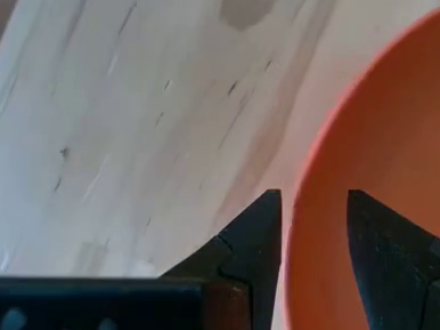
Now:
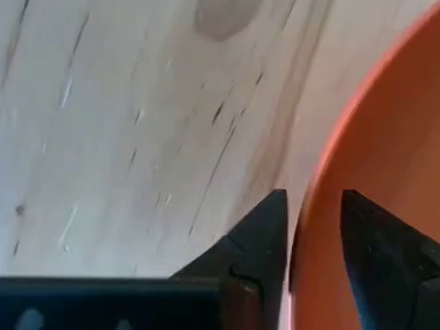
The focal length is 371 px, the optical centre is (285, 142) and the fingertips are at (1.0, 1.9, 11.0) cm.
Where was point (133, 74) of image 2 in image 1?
[167, 51]
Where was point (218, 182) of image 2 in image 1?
[226, 147]
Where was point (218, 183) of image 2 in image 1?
[226, 148]
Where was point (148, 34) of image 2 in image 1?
[182, 21]
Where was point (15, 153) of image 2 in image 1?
[65, 107]
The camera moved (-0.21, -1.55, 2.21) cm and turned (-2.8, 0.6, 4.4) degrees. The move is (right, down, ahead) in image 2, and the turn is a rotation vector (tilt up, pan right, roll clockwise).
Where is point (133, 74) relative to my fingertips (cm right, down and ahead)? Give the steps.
Same point in image 1: (167, 51)
Lens distortion: small
Corrected for the turn = (167, 51) rotated by (2.8, -0.6, -4.4) degrees = (154, 41)
Parallax in y = 41 - 74 = -33 px
Pixels from centre = 41 - 142 = -101 px
Depth = (focal length · move down - pixels from centre · move ahead) / parallax = (371 · (-1.55) - (-101) · 2.21) / (-33) = (-575.05 - (-223.21)) / (-33) = -351.84 / (-33) = 10.7 cm
Right of the camera = (x - centre x) · depth / focal length = (133 - 285) · 10.7 / 371 = -4.4 cm
Down from the camera = (y - centre y) · depth / focal length = (74 - 142) · 10.7 / 371 = -2.0 cm
From the fingertips = (right, down, depth) - fingertips = (-4.4, -2.0, 10.7) - (1.0, 1.9, 11.0) = (-5.4, -3.9, -0.3) cm
If I closed now, would that point be between the fingertips? no
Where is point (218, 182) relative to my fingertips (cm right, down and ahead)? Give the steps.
Same point in image 1: (226, 147)
Lens distortion: small
Corrected for the turn = (226, 147) rotated by (2.8, -0.6, -4.4) degrees = (222, 134)
Parallax in y = 134 - 182 = -48 px
Pixels from centre = 134 - 142 = -8 px
Depth = (focal length · move down - pixels from centre · move ahead) / parallax = (371 · (-1.55) - (-8) · 2.21) / (-48) = (-575.05 - (-17.68)) / (-48) = -557.37 / (-48) = 11.6 cm
Right of the camera = (x - centre x) · depth / focal length = (218 - 285) · 11.6 / 371 = -2.1 cm
Down from the camera = (y - centre y) · depth / focal length = (182 - 142) · 11.6 / 371 = 1.3 cm
From the fingertips = (right, down, depth) - fingertips = (-2.1, 1.3, 11.6) - (1.0, 1.9, 11.0) = (-3.1, -0.6, 0.6) cm
If I closed now, would that point be between the fingertips? maybe
